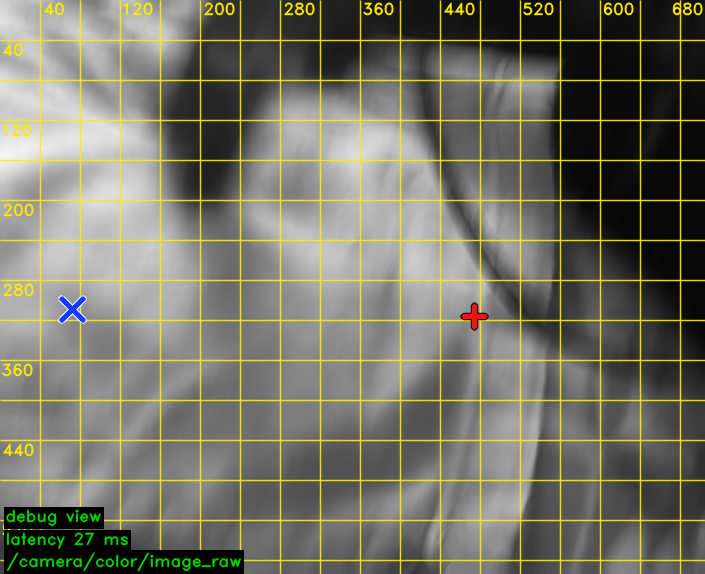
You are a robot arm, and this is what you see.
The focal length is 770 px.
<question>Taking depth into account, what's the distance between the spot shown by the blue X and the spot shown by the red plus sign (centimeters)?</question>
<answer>approx 10.3 cm</answer>
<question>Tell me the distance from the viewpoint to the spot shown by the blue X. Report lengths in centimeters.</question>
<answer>About 18.3 cm.</answer>
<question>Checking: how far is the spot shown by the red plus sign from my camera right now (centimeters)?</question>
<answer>Roughly 20.4 cm from the viewpoint.</answer>
